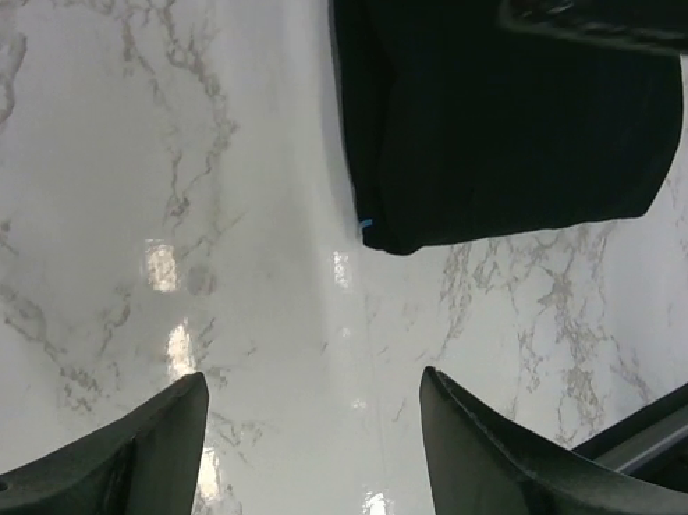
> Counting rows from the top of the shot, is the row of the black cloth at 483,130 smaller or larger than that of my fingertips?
Smaller.
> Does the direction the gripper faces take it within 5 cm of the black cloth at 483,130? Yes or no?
No.
